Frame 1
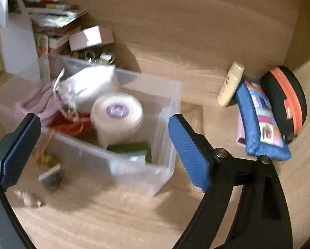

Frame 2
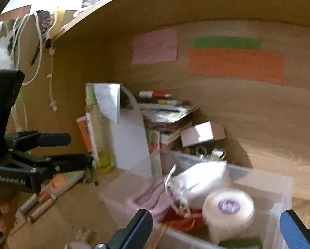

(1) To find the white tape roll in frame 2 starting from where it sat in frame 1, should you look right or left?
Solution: right
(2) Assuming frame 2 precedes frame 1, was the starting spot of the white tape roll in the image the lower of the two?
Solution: yes
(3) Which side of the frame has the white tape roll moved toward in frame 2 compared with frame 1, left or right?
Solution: right
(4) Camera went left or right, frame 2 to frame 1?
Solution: right
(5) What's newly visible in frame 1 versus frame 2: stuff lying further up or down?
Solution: down
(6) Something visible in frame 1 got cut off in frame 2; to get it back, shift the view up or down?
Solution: down
